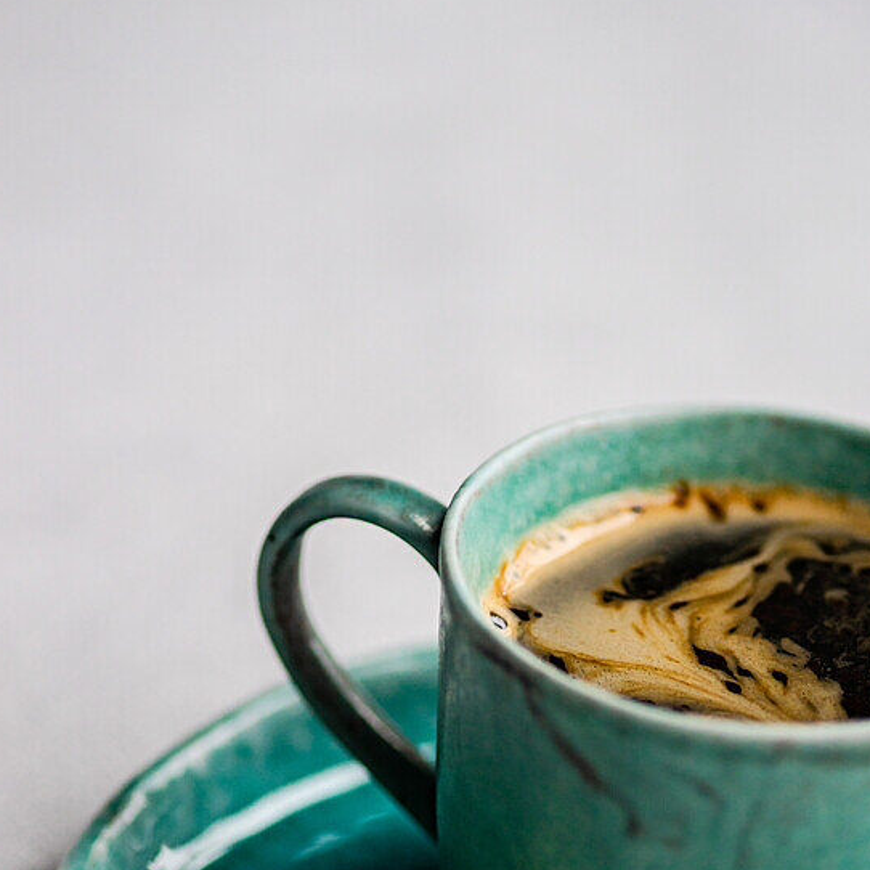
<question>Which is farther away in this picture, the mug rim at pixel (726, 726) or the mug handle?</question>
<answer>The mug handle</answer>
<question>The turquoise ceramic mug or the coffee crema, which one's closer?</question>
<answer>The turquoise ceramic mug</answer>
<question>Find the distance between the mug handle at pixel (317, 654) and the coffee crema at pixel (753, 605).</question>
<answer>6.1 centimetres</answer>
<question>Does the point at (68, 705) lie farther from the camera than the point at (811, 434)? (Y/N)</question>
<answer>Y</answer>
